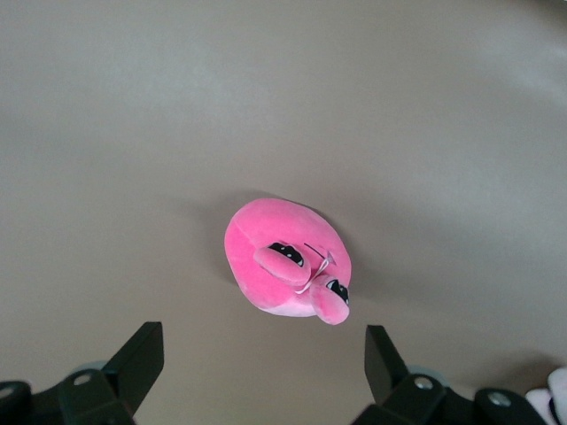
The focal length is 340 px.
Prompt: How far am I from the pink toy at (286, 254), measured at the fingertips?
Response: Around 0.207 meters to the pink toy at (286, 254).

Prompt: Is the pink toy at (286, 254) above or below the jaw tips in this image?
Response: The pink toy at (286, 254) appears above the jaw tips in the image.

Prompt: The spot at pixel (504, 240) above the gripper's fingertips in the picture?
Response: Yes.

